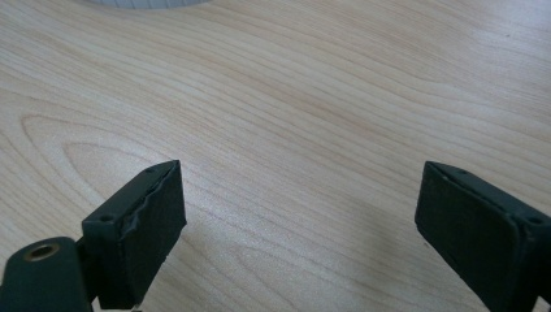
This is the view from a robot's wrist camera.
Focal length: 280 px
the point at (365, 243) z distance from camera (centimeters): 10.8
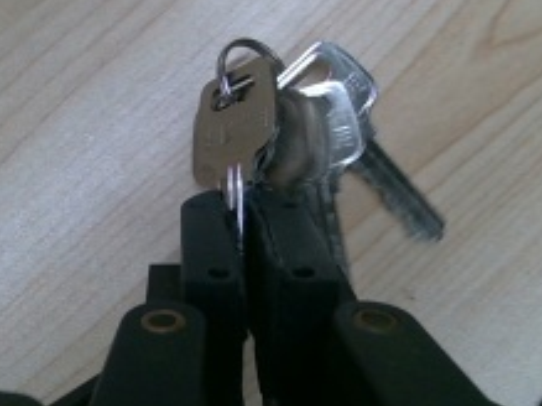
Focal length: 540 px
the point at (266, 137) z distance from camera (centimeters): 9.1
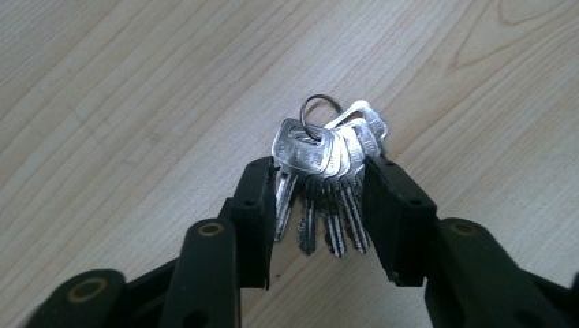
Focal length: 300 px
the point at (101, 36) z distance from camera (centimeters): 13.8
